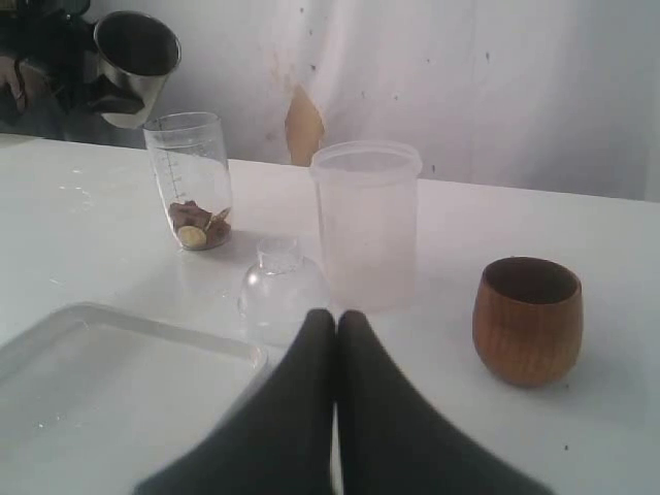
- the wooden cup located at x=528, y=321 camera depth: 14 inches
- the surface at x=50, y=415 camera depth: 15 inches
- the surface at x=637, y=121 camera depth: 29 inches
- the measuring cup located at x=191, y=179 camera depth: 22 inches
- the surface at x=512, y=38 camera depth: 30 inches
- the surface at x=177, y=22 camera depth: 41 inches
